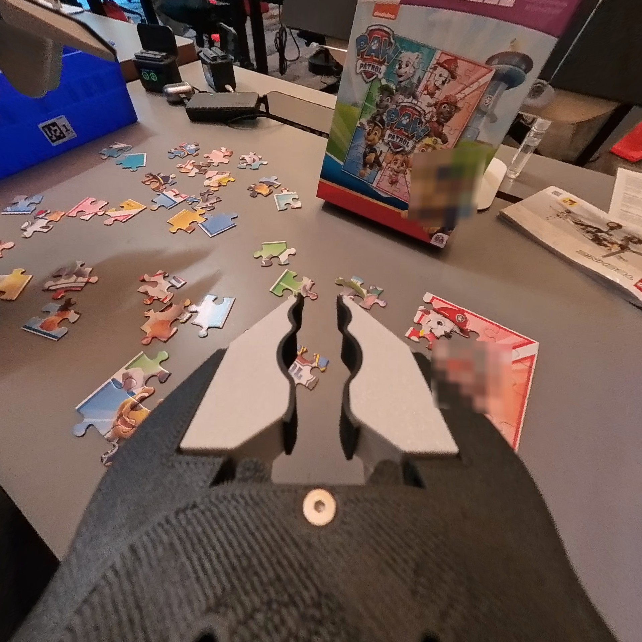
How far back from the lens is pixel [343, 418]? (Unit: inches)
roughly 8.7 inches
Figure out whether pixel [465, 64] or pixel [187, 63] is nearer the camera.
pixel [465, 64]
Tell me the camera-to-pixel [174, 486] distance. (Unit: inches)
roughly 2.2 inches
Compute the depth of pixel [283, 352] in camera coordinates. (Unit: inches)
roughly 3.8 inches
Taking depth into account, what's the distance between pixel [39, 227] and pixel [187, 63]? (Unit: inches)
roughly 25.7 inches
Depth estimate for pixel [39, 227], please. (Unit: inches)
roughly 13.3 inches
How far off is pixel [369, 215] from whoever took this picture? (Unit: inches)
roughly 13.4 inches
